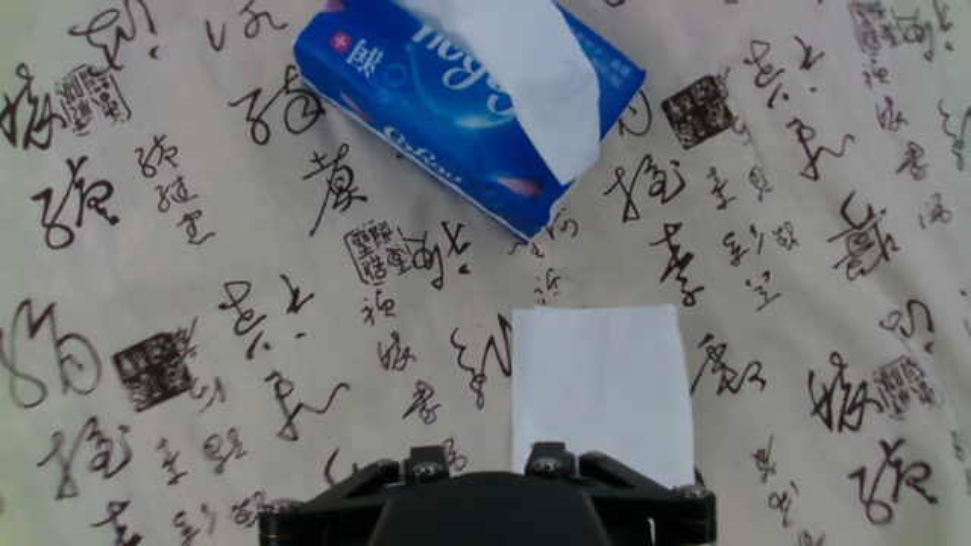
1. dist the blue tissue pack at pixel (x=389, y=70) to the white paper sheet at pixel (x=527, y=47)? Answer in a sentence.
I'd say 0.06 m.
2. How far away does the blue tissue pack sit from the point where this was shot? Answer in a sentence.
The depth is 0.30 m.
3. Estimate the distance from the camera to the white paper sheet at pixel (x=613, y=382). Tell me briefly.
Looks like 0.34 m.
